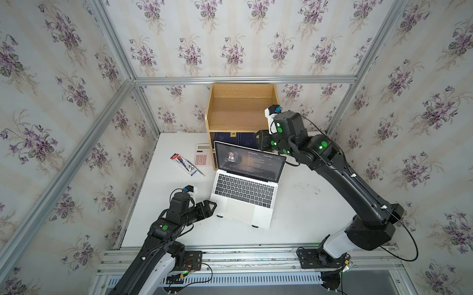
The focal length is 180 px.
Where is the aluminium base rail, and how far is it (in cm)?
(268, 266), 73.9 cm
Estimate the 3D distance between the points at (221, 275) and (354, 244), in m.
0.51
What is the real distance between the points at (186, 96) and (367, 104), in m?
0.99
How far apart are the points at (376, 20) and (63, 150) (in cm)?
132.9
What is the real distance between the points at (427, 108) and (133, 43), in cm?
124.5
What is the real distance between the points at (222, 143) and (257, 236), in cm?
45.9
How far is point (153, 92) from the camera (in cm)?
104.9
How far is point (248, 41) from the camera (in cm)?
85.4
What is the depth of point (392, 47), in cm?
78.9
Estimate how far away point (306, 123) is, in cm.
123.2
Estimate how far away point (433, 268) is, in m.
0.63
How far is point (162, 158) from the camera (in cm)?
109.7
